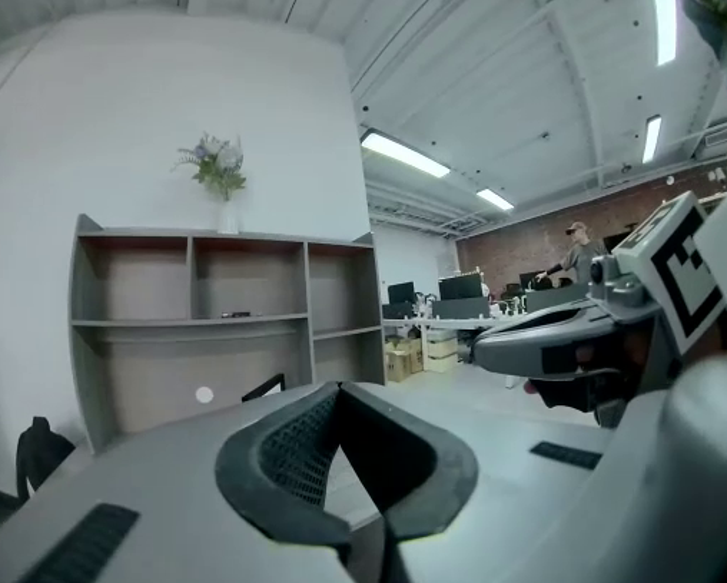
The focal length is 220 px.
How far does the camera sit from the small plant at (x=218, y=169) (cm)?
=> Around 47.7 cm.
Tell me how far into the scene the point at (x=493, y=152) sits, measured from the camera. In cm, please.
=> I'd estimate 257.8 cm.
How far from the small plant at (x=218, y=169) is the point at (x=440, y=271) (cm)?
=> About 511.7 cm, straight-line.
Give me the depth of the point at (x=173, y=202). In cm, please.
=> The depth is 49.5 cm.
